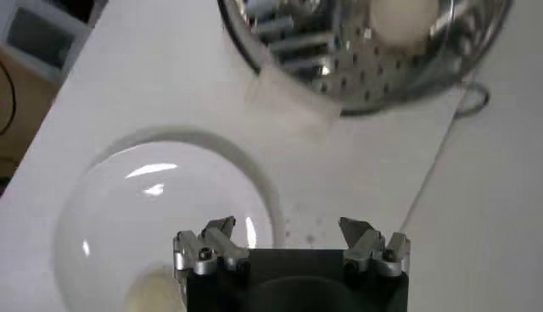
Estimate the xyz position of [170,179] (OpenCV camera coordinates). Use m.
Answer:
(-0.162, 0.034, 0.430)

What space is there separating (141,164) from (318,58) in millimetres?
294

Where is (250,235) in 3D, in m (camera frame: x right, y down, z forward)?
(-0.039, 0.126, 0.449)

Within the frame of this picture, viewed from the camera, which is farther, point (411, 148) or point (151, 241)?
point (411, 148)

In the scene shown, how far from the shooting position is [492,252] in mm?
539

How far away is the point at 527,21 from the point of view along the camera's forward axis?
0.525 m

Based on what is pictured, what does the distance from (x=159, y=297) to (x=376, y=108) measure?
0.414 metres

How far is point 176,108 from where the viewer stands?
0.435 meters

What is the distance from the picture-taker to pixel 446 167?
20.21 inches

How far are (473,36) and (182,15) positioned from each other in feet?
1.280

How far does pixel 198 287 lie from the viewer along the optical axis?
13.3 cm

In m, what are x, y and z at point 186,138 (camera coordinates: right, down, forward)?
(-0.140, -0.030, 0.439)

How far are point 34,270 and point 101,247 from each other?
9.9 centimetres

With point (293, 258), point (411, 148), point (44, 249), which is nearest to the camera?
point (293, 258)

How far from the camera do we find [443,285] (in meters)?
0.521

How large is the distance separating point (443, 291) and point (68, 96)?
724mm

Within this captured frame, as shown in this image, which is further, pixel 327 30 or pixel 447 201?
pixel 447 201

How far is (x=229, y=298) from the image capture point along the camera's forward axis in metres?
0.127

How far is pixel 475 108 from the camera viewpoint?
0.515m

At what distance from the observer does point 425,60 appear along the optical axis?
1.099ft

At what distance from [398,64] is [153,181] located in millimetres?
378

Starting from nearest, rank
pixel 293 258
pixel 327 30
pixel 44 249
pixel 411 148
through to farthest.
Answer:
pixel 293 258
pixel 327 30
pixel 44 249
pixel 411 148

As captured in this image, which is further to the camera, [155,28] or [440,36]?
[155,28]
